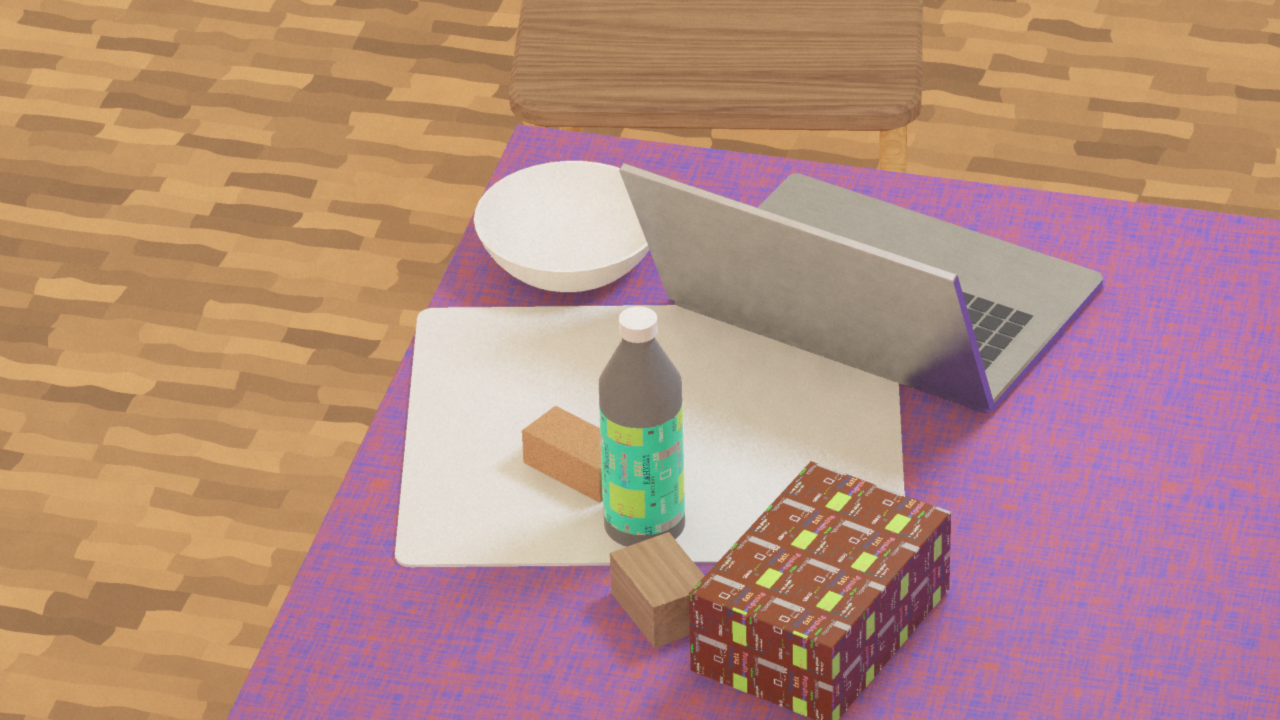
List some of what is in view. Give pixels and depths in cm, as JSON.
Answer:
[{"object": "block", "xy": [655, 587], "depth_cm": 337.3}, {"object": "bowl", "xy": [562, 226], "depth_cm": 381.9}]

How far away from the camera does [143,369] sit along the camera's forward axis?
16.230 ft

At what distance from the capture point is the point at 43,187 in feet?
17.196

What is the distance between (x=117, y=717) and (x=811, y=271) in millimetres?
1242

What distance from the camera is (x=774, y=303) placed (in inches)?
142.85

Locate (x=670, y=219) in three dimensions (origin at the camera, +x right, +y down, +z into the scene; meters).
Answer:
(0.026, -0.118, 3.596)

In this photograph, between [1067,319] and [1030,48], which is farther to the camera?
[1030,48]

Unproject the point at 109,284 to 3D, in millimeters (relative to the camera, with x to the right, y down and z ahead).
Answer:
(-629, -90, 5080)

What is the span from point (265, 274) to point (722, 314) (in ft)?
4.867

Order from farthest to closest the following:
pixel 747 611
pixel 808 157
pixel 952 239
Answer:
pixel 808 157 → pixel 952 239 → pixel 747 611

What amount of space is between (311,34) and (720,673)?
2312 millimetres

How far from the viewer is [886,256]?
3460 millimetres

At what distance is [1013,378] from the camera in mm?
3618

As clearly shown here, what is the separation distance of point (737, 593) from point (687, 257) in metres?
0.433

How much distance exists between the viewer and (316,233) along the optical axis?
5.150 m

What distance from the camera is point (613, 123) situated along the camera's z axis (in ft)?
14.906

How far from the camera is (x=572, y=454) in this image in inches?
138.28

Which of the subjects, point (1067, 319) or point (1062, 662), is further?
point (1067, 319)
